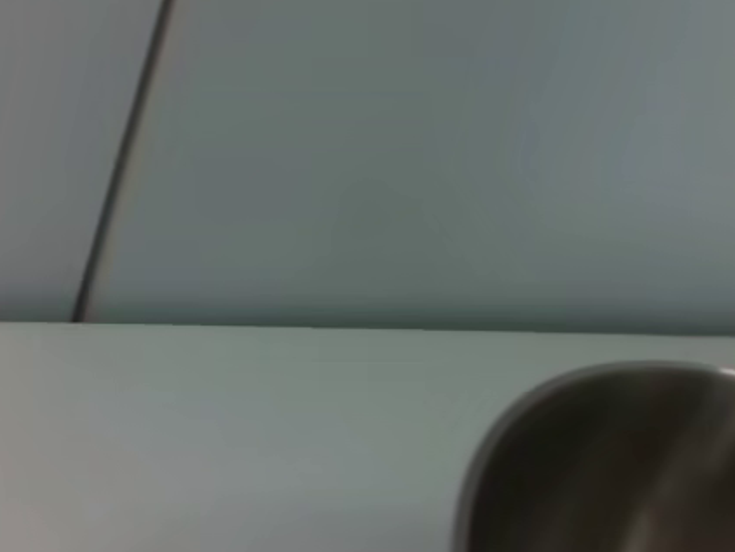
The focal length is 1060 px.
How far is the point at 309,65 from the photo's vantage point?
346 millimetres

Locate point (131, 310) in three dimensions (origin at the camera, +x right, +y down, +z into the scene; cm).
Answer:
(-8.6, 1.3, 38.5)

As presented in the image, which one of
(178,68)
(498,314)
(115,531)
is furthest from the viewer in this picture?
(498,314)

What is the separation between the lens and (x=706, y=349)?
1.644 feet

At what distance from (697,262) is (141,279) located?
254 millimetres

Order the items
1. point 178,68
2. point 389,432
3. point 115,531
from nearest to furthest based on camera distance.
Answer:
point 115,531 → point 178,68 → point 389,432

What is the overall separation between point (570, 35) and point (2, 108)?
7.66 inches

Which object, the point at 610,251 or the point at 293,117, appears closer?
the point at 293,117

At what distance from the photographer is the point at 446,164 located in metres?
0.40

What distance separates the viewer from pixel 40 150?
331 millimetres

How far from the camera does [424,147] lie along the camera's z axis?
0.39m

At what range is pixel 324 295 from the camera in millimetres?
417

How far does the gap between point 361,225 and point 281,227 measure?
32mm

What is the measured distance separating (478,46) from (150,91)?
0.11m

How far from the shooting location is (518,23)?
0.37m

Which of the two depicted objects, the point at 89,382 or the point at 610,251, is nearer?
the point at 89,382

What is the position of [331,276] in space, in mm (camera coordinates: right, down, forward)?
(-14, 0, 411)

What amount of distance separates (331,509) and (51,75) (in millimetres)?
159

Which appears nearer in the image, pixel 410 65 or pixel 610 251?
pixel 410 65

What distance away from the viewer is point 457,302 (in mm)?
448

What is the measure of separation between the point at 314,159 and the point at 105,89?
3.15 inches

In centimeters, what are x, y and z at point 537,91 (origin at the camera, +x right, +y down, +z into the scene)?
(6.1, -6.7, 38.9)

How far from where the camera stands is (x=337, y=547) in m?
0.32
